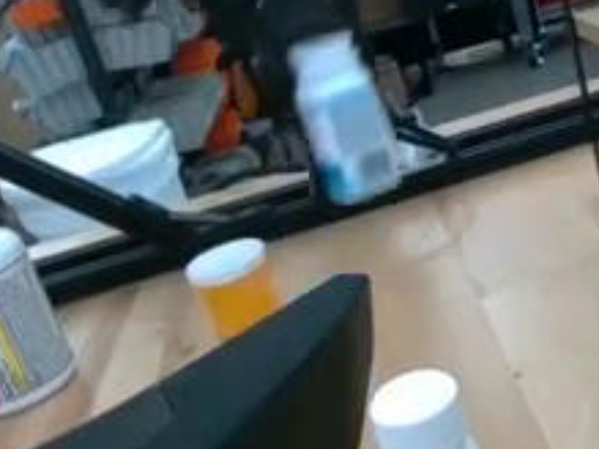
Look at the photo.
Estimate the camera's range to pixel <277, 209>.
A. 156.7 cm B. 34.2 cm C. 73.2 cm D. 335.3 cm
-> C
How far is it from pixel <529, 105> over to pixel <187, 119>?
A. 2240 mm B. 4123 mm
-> A
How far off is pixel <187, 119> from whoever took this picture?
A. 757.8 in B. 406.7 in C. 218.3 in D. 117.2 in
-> D
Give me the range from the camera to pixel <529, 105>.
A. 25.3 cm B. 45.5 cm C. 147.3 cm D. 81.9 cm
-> D
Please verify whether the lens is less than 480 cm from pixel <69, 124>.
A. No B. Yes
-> B
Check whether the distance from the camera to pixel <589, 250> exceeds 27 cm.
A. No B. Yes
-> B
